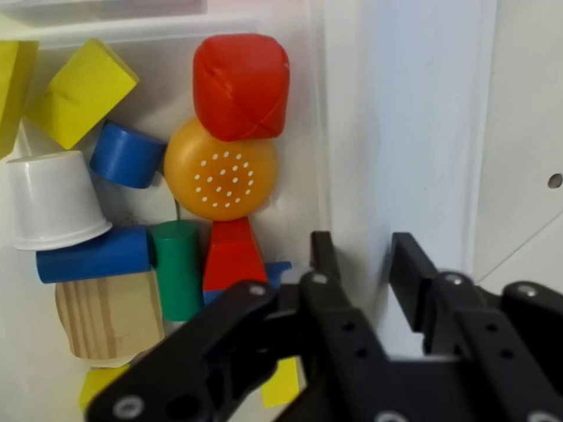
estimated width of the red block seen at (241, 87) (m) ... 0.050
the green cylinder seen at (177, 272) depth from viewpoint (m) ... 0.268
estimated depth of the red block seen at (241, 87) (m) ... 0.210
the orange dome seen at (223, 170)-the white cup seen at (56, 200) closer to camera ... white cup
